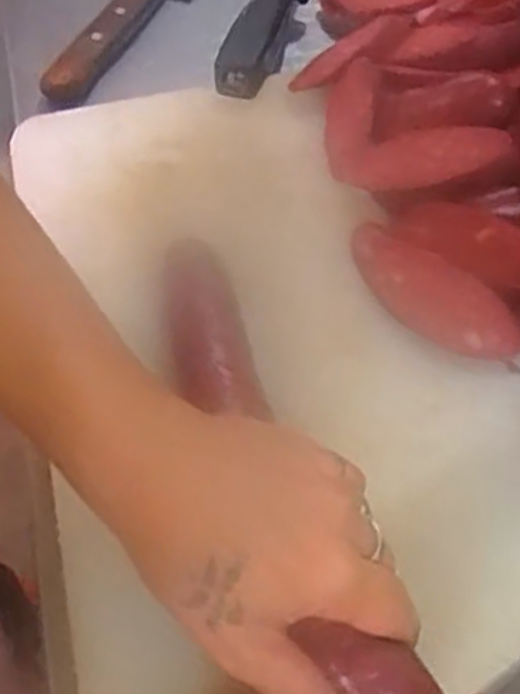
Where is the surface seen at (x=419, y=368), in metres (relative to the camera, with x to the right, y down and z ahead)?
(0.080, 0.010, 0.437)

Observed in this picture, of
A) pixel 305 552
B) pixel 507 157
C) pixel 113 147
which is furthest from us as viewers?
pixel 113 147

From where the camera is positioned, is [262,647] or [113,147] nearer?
[262,647]

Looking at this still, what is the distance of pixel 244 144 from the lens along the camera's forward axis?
0.504m

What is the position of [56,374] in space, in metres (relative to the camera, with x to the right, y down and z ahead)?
(-0.077, 0.009, 0.331)

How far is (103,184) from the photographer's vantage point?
49.2 centimetres

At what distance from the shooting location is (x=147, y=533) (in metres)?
0.311

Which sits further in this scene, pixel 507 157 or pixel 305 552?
pixel 507 157

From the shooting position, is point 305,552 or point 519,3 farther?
point 519,3

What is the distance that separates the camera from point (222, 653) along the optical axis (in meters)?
0.314

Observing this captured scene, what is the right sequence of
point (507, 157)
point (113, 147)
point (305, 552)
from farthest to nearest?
point (113, 147) > point (507, 157) > point (305, 552)

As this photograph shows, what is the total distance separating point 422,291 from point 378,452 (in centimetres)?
8.5

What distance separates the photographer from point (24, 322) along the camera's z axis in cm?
33.6

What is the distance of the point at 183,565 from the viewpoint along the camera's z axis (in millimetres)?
305

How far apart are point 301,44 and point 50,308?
32.6 cm

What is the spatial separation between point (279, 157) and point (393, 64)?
0.107m

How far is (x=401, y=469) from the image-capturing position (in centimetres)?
41.7

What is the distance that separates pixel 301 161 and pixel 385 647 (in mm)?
272

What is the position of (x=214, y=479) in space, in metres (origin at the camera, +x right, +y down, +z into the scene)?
(-0.016, 0.046, 0.318)

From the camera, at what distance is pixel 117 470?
1.047 ft

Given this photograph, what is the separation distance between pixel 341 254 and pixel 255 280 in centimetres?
4.8

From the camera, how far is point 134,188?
490 millimetres

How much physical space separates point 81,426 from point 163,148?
22.9 centimetres
